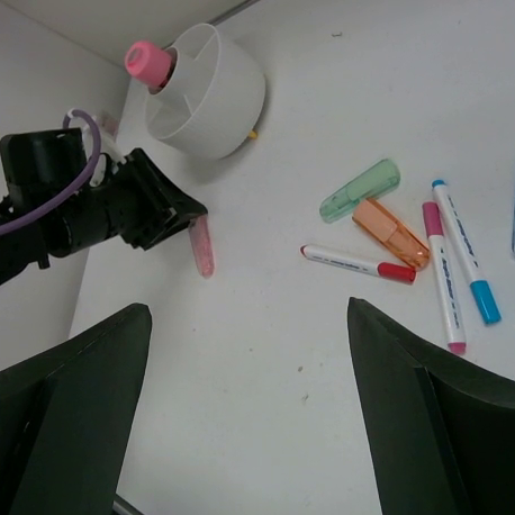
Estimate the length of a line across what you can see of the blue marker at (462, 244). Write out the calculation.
Real size ≈ 12.2 cm
Endpoints: (435, 181), (495, 322)
Size in pixels = √((495 − 435)² + (322 − 181)²) = 153 px
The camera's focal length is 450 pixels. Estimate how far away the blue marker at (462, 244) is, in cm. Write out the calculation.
Depth = focal length × real size / size in pixels = 450 × 12.2 / 153 = 35.9 cm
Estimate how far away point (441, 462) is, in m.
0.07
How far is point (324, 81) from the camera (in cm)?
49.8
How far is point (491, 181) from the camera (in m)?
0.34
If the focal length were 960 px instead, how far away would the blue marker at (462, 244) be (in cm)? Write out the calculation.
Depth = focal length × real size / size in pixels = 960 × 12.2 / 153 = 76.5 cm
